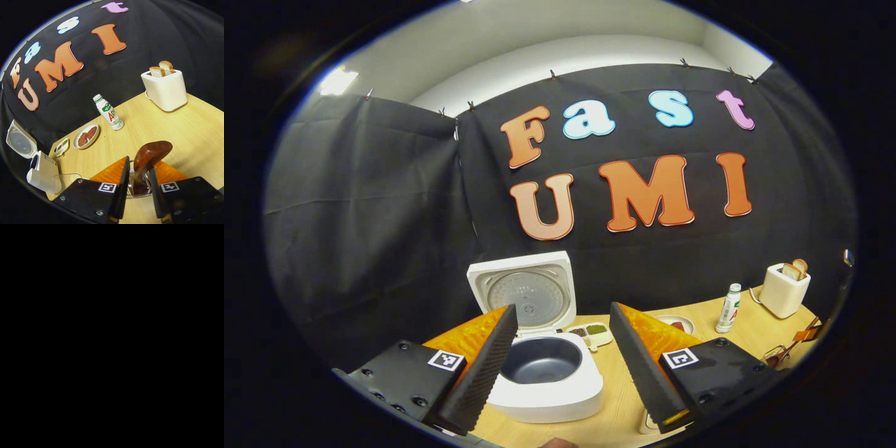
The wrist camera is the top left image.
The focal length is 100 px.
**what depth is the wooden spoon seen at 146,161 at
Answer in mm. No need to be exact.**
Approximately 90 mm.

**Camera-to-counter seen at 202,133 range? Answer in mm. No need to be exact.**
The depth is 191 mm.

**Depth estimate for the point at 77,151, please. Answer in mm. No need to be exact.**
494 mm or so.

